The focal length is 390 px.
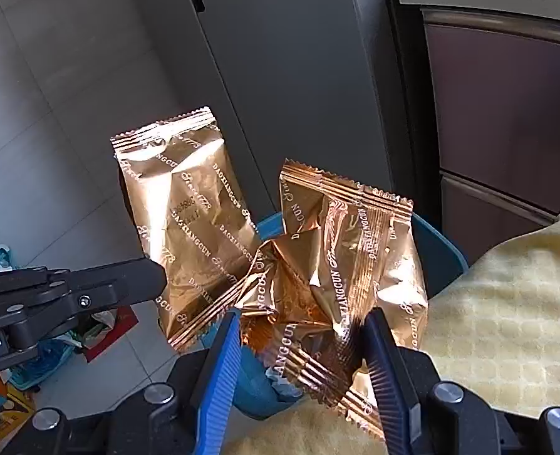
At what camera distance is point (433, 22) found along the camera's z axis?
0.506 meters

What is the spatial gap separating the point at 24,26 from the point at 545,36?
135.5cm

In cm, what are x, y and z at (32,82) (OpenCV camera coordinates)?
(-82.1, -47.4, 101.3)

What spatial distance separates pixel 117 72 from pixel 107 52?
8.3 cm

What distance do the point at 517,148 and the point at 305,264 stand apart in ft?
1.819

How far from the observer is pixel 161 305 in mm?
174

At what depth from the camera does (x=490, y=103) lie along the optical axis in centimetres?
51.8

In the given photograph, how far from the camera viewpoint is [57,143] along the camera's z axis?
1.149 metres

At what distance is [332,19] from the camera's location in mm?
545

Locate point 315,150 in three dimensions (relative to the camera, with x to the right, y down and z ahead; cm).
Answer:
(7.7, -17.1, 83.7)

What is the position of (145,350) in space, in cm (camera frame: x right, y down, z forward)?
(-45.5, 41.2, 119.5)

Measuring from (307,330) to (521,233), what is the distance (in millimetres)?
663

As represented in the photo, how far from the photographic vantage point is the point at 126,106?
48.95 inches

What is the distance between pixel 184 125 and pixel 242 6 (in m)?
0.637

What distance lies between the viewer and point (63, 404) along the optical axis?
3.593 ft

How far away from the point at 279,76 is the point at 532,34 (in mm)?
509

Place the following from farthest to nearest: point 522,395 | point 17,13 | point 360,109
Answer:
point 17,13 → point 360,109 → point 522,395

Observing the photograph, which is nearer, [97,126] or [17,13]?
[17,13]

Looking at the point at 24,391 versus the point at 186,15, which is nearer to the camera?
the point at 186,15

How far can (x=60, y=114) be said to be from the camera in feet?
3.660

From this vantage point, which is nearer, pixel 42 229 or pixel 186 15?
pixel 186 15

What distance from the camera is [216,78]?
98.5cm

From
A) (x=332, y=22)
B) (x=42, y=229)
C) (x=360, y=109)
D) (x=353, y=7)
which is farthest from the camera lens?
(x=42, y=229)
